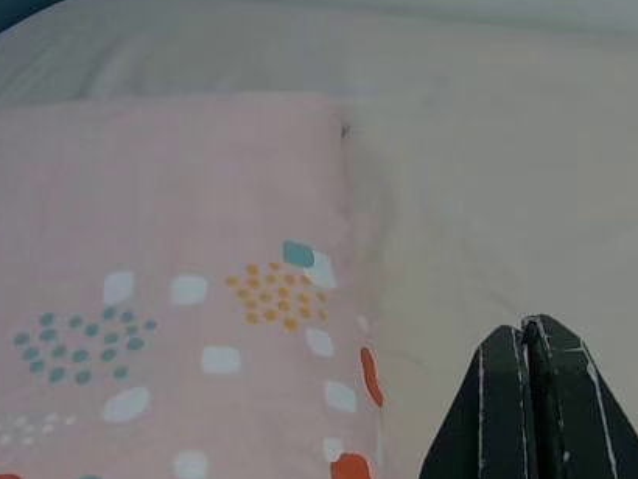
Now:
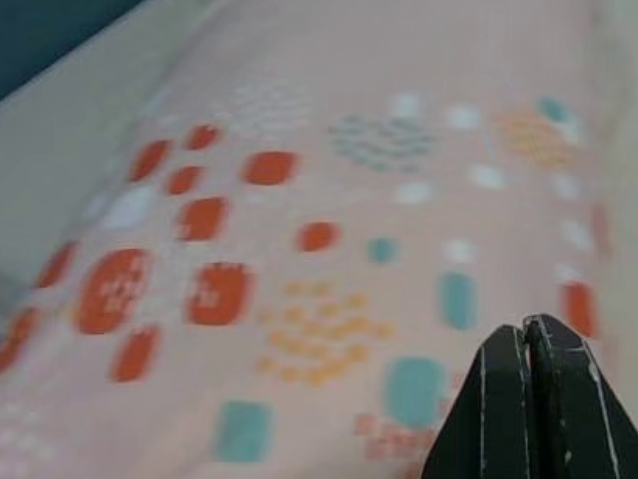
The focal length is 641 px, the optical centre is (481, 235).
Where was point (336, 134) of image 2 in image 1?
[24, 344]
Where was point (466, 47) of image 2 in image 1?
[190, 202]
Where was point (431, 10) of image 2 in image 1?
[147, 163]
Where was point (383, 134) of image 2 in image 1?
[88, 332]
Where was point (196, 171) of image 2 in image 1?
out of view
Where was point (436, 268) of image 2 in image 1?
out of view
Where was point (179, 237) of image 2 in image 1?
out of view
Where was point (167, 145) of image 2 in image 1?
out of view
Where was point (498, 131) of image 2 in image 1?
[233, 297]
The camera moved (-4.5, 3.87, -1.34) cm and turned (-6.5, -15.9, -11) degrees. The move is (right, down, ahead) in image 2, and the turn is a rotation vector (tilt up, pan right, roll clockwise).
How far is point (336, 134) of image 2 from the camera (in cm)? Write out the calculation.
Match in image 1: (24, 344)
Lens distortion: small
Without the rotation = (24, 344) rotated by (6.5, 15.9, 11) degrees = (250, 200)
Disparity in x = 250 - 336 = -86 px
Pixels from centre = 250 - 481 = -231 px
Depth = (focal length * move right - pixels from centre * move ahead) / disparity = (641 * (-4.5) - (-231) * (-1.34)) / (-86) = (-2884.5 - 309.54) / (-86) = -3194.04 / (-86) = 37.1 cm
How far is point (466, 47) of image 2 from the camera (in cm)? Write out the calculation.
Match in image 1: (190, 202)
Lens distortion: small
Without the rotation = (190, 202) rotated by (6.5, 15.9, 11) degrees = (399, 98)
Disparity in x = 399 - 466 = -67 px
Pixels from centre = 399 - 481 = -82 px
Depth = (focal length * move right - pixels from centre * move ahead) / disparity = (641 * (-4.5) - (-82) * (-1.34)) / (-67) = (-2884.5 - 109.88) / (-67) = -2994.38 / (-67) = 44.7 cm
